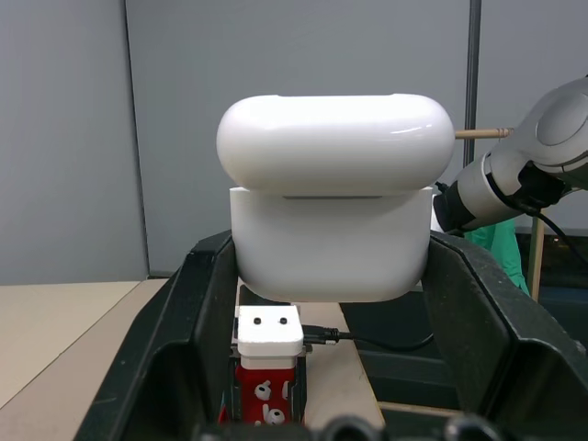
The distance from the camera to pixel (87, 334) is 48 centimeters.
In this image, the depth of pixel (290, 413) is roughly 28 centimeters.
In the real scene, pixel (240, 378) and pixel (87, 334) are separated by 30 centimeters, point to point.
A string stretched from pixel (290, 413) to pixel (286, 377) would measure 3 centimeters.
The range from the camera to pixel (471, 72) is 104 centimeters.
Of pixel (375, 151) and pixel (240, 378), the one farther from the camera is pixel (240, 378).
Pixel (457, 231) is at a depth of 38 centimeters.
